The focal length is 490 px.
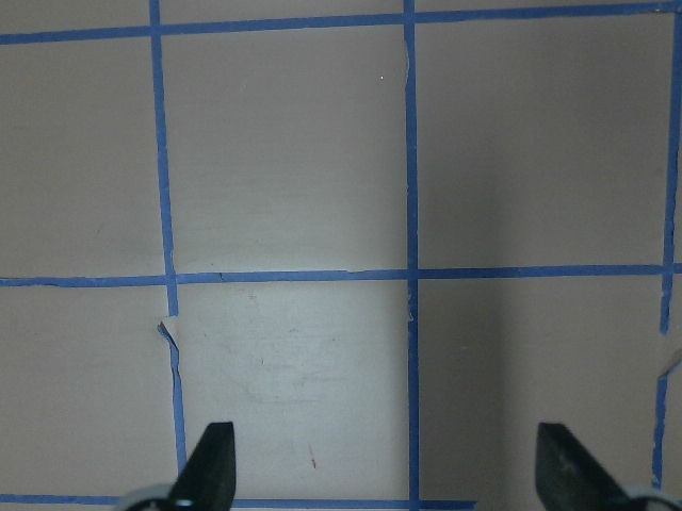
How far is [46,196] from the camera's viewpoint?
1.612 ft

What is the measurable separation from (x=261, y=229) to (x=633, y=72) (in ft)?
1.232

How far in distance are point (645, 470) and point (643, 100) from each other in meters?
0.361

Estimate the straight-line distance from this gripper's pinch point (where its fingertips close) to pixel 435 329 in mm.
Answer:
335

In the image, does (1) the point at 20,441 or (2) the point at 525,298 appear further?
(1) the point at 20,441

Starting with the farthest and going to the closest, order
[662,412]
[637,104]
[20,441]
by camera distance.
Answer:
[20,441], [662,412], [637,104]

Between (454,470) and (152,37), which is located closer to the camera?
(152,37)

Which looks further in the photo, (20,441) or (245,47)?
(20,441)

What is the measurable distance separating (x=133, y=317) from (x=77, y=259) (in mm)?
82

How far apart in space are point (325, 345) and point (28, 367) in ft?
1.029

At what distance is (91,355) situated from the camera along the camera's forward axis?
20.00 inches

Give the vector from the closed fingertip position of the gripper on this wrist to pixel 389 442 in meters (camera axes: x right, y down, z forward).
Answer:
(0.033, 0.133, 0.341)

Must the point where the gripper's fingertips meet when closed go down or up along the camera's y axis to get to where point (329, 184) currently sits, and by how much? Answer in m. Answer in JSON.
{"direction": "up", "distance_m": 0.126}

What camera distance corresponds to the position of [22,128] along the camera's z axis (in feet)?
1.590

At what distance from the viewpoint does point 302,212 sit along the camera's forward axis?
0.479 metres

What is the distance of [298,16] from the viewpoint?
45.9cm

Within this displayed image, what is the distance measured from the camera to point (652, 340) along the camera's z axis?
477 mm

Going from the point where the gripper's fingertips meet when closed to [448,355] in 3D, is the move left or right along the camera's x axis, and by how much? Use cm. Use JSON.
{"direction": "right", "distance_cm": 9.0}

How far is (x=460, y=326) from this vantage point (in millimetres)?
484

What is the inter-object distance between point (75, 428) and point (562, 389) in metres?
0.503

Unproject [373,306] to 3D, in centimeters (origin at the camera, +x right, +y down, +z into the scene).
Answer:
(2.7, 5.1, 48.7)

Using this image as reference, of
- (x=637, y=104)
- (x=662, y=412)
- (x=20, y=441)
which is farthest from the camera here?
(x=20, y=441)

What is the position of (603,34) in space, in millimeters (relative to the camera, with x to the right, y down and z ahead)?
(235, -201, 447)

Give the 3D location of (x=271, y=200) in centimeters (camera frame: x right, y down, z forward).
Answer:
(-7.2, -5.3, 48.0)

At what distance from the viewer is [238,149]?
0.476m

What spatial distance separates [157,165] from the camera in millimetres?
482

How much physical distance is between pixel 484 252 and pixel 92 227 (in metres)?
0.388
